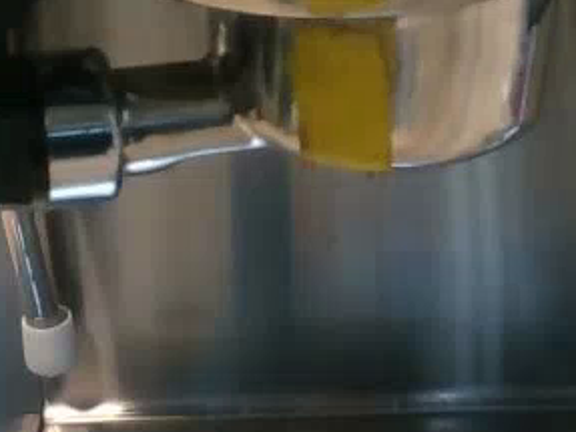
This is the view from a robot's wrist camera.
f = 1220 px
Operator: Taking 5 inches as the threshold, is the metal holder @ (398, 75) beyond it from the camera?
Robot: yes
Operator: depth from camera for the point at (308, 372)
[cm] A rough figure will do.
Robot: 32 centimetres
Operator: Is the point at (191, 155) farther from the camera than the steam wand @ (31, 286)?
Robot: no
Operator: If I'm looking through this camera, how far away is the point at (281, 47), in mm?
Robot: 200 millimetres
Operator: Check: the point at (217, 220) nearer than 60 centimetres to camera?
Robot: yes
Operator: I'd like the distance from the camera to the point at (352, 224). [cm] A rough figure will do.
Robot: 30 centimetres
